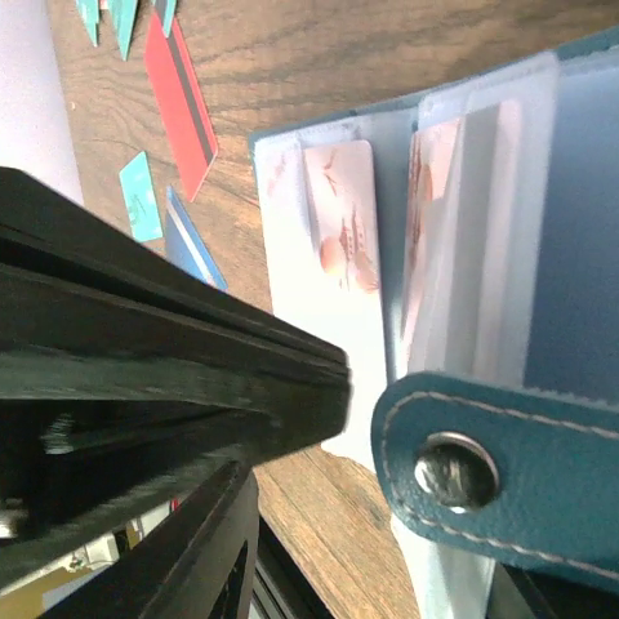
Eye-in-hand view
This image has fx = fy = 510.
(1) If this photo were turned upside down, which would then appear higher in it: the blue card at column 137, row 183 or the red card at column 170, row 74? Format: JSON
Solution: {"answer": "the blue card"}
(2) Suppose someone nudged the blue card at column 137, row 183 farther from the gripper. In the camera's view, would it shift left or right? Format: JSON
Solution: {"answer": "left"}
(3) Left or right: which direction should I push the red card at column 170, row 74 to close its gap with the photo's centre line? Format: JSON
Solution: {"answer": "right"}
